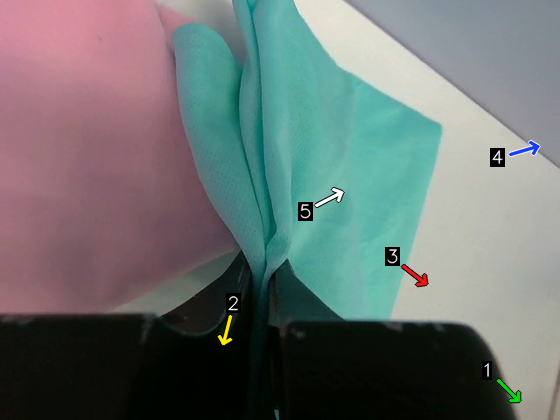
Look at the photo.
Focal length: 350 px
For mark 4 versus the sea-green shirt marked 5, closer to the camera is the sea-green shirt marked 5.
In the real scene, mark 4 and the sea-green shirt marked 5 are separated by 13 in, point to point.
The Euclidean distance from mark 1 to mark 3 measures 13 in.
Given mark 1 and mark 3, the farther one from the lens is mark 1.
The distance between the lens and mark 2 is 2 in.
